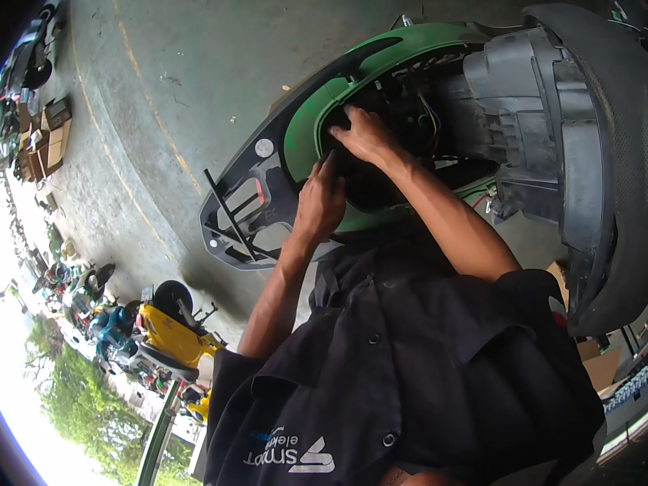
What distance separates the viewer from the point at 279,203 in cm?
43.0

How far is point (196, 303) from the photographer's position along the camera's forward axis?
255.4 centimetres

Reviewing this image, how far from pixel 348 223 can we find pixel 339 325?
30.2 cm

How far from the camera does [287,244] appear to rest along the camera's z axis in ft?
1.200

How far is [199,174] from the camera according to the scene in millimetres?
1447

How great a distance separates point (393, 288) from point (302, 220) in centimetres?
16.1

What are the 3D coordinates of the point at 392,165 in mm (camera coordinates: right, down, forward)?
(95, -110, 330)

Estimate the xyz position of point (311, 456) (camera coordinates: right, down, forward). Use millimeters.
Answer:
(-15, 181, 153)

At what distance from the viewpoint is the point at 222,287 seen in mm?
2047

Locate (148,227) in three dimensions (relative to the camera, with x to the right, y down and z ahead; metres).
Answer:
(-1.679, -0.144, 1.936)

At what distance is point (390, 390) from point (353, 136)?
13.46 inches

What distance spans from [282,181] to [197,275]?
2.159 m

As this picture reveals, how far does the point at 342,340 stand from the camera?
0.243m

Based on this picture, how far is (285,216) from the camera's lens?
442 millimetres

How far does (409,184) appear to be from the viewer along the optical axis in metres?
0.325

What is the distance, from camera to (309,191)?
366mm
